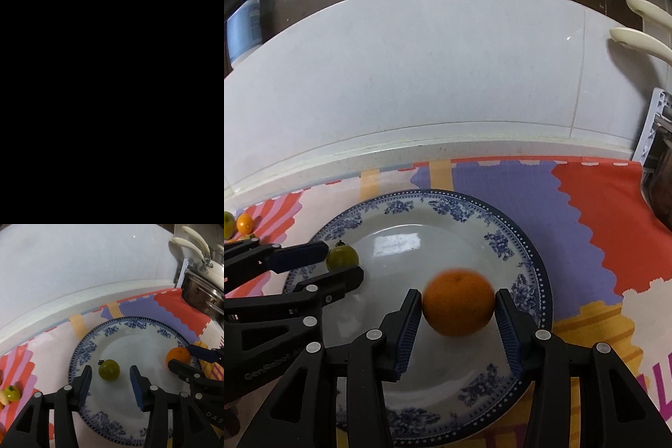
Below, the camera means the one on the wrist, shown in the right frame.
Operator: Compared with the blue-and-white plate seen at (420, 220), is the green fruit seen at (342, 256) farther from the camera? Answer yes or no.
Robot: No.
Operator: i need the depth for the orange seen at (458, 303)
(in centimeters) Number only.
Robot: 10
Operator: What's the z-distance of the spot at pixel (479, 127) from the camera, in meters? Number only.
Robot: 0.23
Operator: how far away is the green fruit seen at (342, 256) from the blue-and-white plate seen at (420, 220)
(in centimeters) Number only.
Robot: 8
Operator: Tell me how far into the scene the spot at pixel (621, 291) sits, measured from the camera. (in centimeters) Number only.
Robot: 13
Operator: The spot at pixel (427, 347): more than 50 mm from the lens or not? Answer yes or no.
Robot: Yes.
